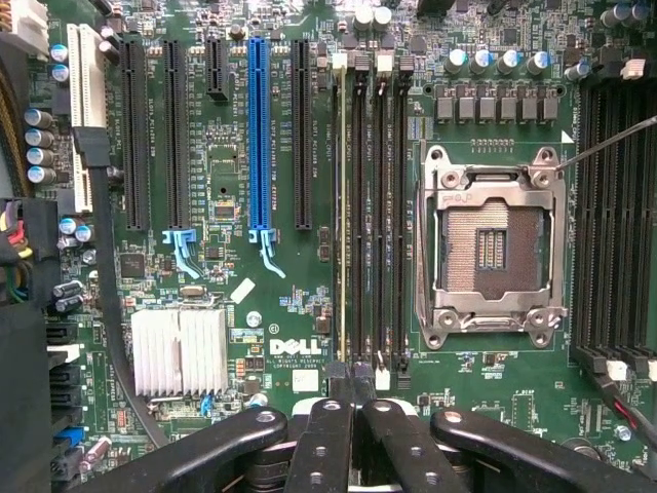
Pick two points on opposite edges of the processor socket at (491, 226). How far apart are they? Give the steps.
Physical size: about 8.3 cm
Edges: (491, 166), (491, 331)
Apparent size = 331 - 166 = 165 px
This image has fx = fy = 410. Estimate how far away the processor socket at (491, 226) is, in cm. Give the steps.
Depth = focal length * physical size / apparent size = 410 * 8.3 / 165 = 20.6 cm
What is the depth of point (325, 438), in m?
0.09
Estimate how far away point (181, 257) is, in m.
0.19
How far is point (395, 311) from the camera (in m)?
0.21
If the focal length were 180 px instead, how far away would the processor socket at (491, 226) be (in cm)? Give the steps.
Depth = focal length * physical size / apparent size = 180 * 8.3 / 165 = 9.1 cm
